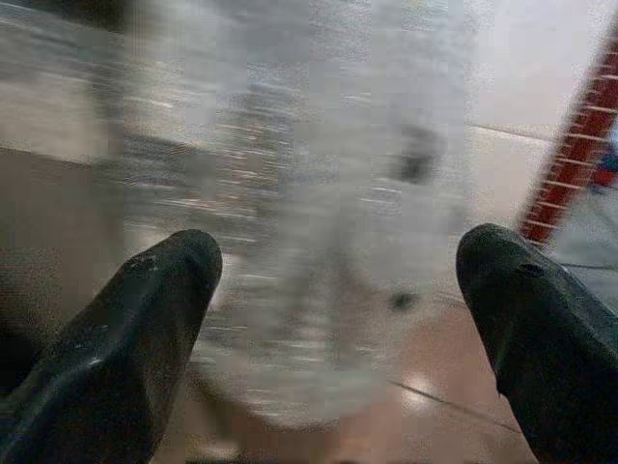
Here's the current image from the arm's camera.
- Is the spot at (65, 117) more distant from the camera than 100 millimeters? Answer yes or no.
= yes
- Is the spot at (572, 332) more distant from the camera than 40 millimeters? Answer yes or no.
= yes
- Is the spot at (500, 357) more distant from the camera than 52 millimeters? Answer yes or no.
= yes
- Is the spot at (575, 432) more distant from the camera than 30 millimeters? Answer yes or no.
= yes
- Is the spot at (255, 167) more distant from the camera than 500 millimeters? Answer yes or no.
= no
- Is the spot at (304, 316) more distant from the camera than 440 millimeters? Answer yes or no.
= no
